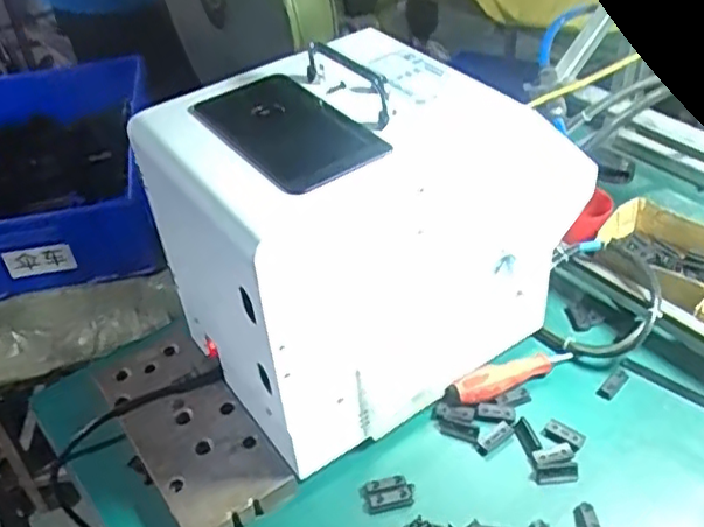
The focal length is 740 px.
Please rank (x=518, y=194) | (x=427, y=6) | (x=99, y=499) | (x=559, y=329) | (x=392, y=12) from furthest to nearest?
(x=427, y=6) → (x=392, y=12) → (x=559, y=329) → (x=99, y=499) → (x=518, y=194)

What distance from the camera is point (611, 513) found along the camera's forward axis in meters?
0.617

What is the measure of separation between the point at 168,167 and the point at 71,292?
26.25 inches

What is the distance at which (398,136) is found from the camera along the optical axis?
0.557m

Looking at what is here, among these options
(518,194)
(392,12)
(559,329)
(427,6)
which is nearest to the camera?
(518,194)

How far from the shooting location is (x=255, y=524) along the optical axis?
0.642 m

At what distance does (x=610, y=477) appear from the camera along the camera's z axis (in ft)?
2.113

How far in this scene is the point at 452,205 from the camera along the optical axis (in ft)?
1.933

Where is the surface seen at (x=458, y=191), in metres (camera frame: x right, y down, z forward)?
(0.084, -0.057, 0.588)

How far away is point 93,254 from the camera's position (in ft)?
4.021

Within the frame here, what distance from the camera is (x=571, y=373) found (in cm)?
74.2

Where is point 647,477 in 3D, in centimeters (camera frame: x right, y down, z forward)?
(25.4, 18.4, 63.8)

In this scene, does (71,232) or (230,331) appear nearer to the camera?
(230,331)

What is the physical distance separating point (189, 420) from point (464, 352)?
27.0cm

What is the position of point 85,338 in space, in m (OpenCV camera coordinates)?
(-0.415, 0.117, 1.159)

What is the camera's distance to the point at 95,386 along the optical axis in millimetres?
739

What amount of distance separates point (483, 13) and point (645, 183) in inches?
23.00

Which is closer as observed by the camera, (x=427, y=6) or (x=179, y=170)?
(x=179, y=170)

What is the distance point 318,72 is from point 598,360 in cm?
39.8

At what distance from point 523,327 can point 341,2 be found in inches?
25.70

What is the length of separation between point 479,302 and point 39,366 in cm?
77.0

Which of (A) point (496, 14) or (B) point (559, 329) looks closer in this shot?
(B) point (559, 329)

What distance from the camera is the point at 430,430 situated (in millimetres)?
702
